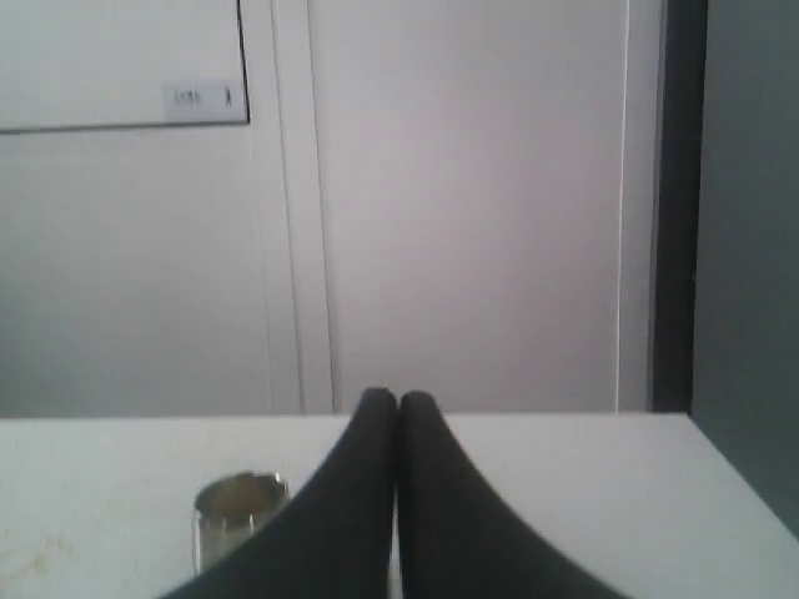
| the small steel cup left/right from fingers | Left: 4.8 inches. |
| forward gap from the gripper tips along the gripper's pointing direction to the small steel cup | 11.5 inches. |
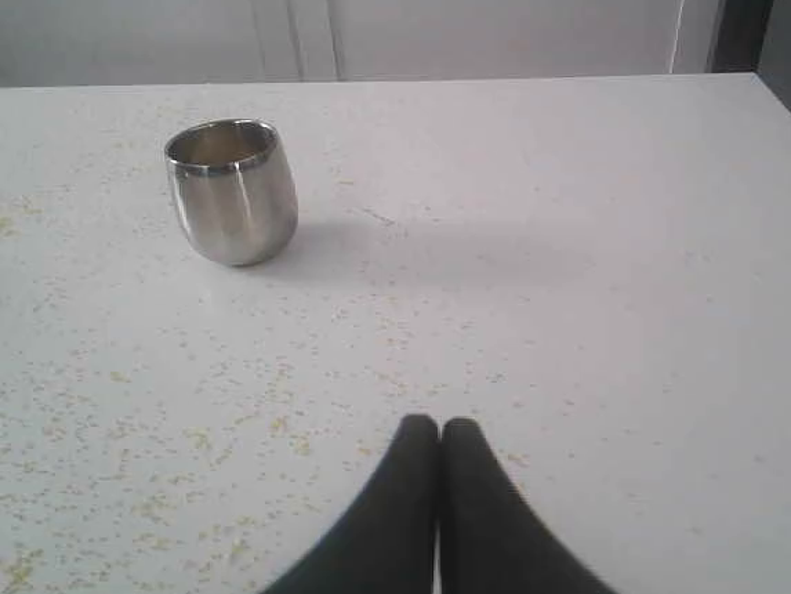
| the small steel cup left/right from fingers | Left: 4.7 inches. |
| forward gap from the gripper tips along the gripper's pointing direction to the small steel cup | 11.6 inches. |
